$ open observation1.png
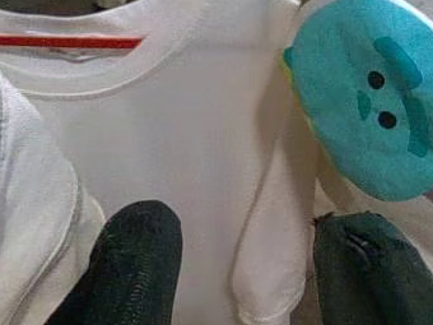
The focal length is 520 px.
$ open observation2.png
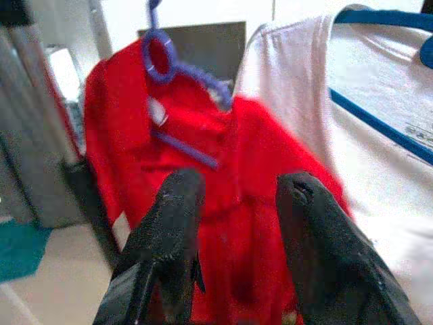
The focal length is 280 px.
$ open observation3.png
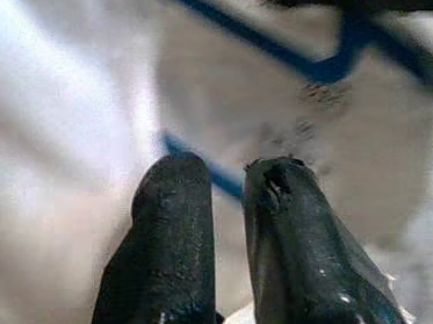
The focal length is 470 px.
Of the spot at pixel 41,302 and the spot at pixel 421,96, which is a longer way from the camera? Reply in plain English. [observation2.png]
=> Checking the spot at pixel 41,302 against the spot at pixel 421,96, the farther from the camera turns out to be the spot at pixel 41,302.
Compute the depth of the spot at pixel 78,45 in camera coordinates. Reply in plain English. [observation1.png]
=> The camera's distance to the spot at pixel 78,45 comes out to 32.0 centimetres.
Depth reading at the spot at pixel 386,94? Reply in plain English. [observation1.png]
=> The camera is separated from the spot at pixel 386,94 by 24.1 centimetres.
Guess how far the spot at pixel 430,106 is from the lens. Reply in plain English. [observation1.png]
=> The range from the camera to the spot at pixel 430,106 is 22.8 centimetres.
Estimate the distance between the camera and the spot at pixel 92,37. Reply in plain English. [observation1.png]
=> Looking through the camera, the spot at pixel 92,37 is about 32.0 centimetres away.
